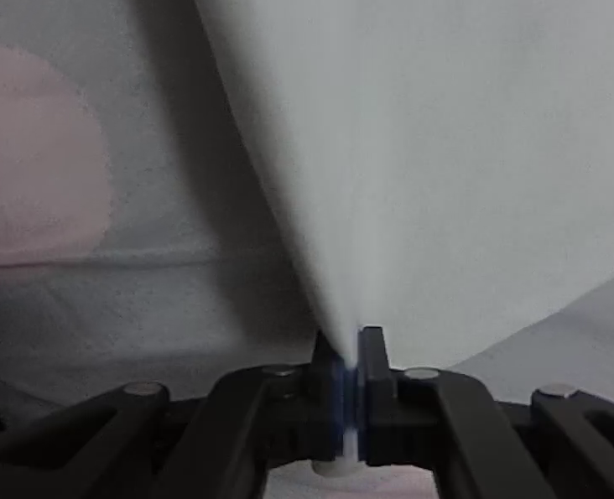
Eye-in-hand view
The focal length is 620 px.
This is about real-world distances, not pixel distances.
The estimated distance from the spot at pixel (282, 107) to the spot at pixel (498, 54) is 2.7 in.
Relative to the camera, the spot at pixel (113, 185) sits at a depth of 6.6 in.
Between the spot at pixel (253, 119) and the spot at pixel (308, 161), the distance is 0.6 in.
